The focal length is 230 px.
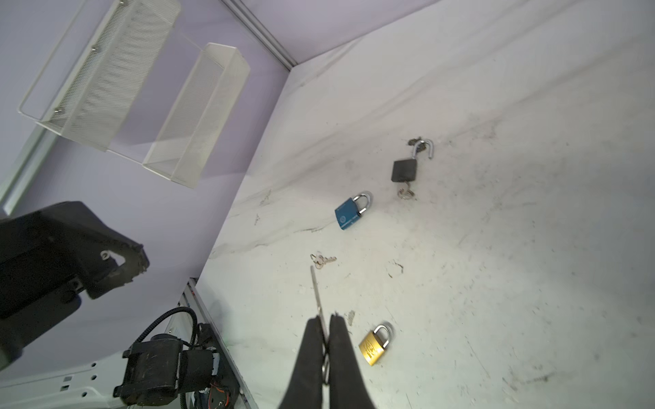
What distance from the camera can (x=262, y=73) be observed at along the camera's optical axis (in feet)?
2.42

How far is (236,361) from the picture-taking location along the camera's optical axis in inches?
16.69

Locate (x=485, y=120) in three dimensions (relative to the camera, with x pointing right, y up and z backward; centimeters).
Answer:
(19.9, 9.0, -28.3)

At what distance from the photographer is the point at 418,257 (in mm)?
276

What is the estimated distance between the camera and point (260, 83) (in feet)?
2.42

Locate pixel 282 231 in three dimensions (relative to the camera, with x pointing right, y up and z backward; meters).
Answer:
(-0.085, -0.064, -0.475)

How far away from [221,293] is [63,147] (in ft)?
1.45

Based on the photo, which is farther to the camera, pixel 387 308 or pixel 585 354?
pixel 387 308

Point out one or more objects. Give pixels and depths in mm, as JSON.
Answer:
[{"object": "key", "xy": [319, 260], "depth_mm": 378}, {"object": "black padlock", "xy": [403, 169], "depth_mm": 323}, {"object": "desk", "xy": [496, 247], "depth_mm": 230}]

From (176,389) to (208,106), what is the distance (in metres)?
0.50

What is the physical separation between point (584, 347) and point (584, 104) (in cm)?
20.8

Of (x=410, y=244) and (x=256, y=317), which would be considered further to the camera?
(x=256, y=317)

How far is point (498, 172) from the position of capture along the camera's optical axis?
25.3 cm

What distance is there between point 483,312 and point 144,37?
0.67 meters

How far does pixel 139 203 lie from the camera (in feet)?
1.91

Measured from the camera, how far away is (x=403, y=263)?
0.939 feet

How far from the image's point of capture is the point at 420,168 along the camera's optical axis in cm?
31.8

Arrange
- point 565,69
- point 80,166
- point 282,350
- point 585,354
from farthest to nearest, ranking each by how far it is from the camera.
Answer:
point 80,166, point 282,350, point 565,69, point 585,354
